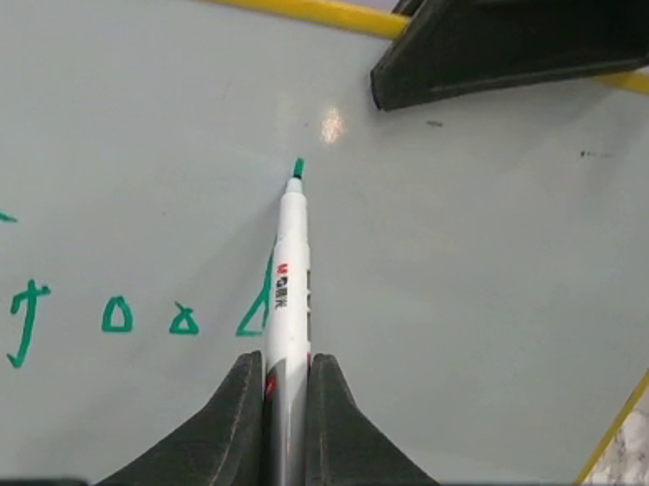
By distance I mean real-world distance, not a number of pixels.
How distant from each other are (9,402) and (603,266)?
9.05 inches

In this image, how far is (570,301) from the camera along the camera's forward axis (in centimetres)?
27.2

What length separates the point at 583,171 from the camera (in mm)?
237

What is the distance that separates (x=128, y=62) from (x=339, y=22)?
0.187 ft

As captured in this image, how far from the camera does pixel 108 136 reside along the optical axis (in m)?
0.18

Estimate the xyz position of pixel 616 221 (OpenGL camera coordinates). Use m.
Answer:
(0.115, 0.008, -0.257)

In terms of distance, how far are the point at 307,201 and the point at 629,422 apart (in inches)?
16.72

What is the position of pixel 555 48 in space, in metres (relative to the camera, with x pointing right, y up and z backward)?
(0.068, 0.057, -0.196)

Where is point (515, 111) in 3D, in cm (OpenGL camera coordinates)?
(6.2, 4.2, -21.5)

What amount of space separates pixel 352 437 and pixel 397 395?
17.9cm

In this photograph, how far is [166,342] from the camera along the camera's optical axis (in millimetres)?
216

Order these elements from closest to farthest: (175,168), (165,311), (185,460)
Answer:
1. (185,460)
2. (175,168)
3. (165,311)

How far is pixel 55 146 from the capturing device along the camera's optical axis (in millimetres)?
173

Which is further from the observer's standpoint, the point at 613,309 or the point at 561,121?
the point at 613,309

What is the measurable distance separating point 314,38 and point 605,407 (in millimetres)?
248

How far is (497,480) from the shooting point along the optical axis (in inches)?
12.97

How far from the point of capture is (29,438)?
218 millimetres

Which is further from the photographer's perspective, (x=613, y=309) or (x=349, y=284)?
(x=613, y=309)

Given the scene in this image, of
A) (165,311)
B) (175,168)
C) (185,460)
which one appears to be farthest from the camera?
(165,311)

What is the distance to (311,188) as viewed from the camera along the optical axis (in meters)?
0.20

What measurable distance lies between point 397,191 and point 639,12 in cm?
8.6

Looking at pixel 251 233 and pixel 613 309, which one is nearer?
pixel 251 233

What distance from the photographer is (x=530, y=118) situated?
0.22m
